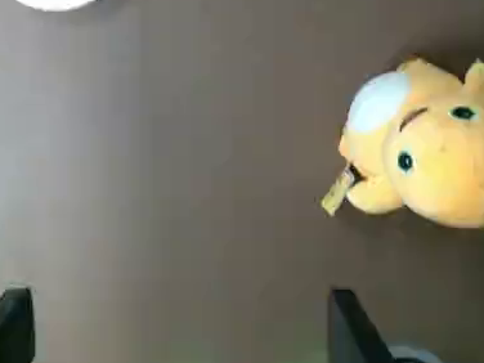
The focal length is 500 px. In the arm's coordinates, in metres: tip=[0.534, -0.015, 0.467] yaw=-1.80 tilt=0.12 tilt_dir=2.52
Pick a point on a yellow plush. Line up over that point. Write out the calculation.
Yellow plush: pixel (426, 143)
Spot straight below the gripper: (224, 76)
Error right in the image ~ 0.172 m
Error up in the image ~ -0.027 m
Image right, in the arm's axes = (cos(yaw), sin(yaw)) = (cos(-1.80), sin(-1.80)) = (-0.227, -0.974)
Image up, in the arm's axes = (-sin(yaw), cos(yaw)) = (0.974, -0.227)
Move = error right * image right + error up * image up = 0.172 * (-0.227, -0.974) + (-0.027) * (0.974, -0.227) = (-0.065, -0.161) m
New position = tip + move = (0.534, -0.015) + (-0.065, -0.161) = (0.469, -0.176) m
Length of the move = sqrt((-0.065)**2 + (-0.161)**2) = 0.174 m
Lined up to begin with (within 0.02 m)? 0.174 >= 0.02, so no
